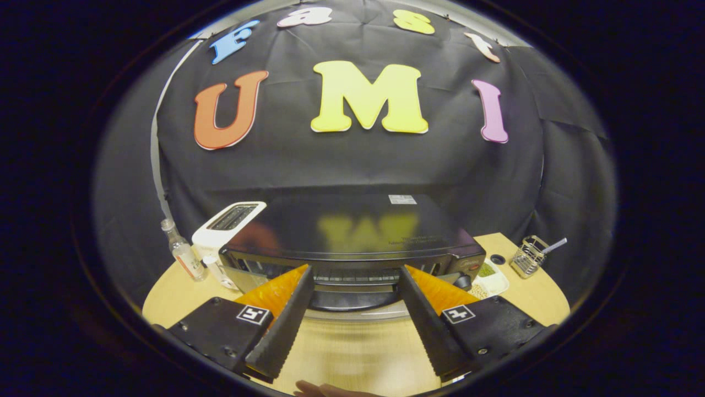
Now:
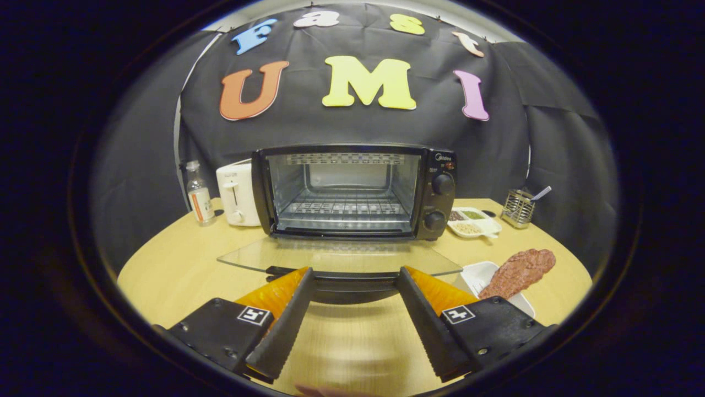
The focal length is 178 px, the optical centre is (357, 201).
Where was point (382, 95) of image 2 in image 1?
[387, 115]
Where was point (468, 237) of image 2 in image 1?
hidden
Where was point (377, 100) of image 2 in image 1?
[380, 122]
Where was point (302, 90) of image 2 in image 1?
[286, 109]
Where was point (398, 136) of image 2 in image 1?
[406, 169]
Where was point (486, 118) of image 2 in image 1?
[505, 140]
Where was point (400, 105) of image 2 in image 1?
[409, 128]
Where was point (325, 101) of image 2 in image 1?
[314, 125]
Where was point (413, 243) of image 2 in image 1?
hidden
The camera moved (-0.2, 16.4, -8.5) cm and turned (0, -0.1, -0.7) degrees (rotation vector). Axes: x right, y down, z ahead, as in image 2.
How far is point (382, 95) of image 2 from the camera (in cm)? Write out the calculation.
In image 1: (387, 115)
Lens distortion: too large to triangulate
Depth by eye ≈ 54.6 cm
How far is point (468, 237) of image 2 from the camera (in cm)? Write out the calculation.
In image 1: hidden, so can't triangulate
Depth by eye ≈ 33.0 cm
